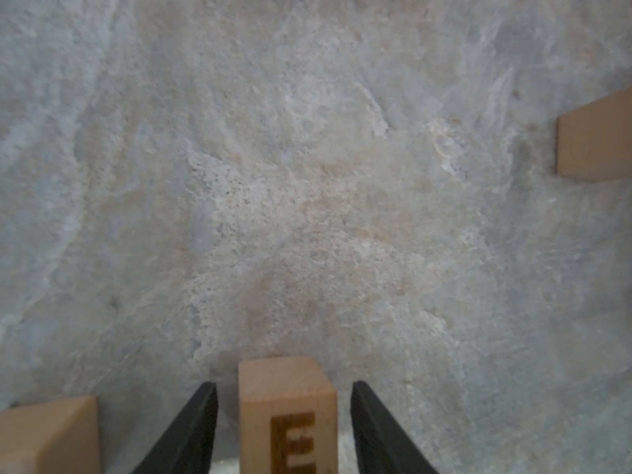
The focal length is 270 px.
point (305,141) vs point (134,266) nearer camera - point (134,266)
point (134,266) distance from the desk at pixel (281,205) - 60 mm
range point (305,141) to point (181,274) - 72 mm
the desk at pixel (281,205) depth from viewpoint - 110 mm
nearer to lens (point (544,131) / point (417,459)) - point (417,459)
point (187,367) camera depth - 96 mm
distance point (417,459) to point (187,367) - 79 mm
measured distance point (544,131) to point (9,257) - 242 mm
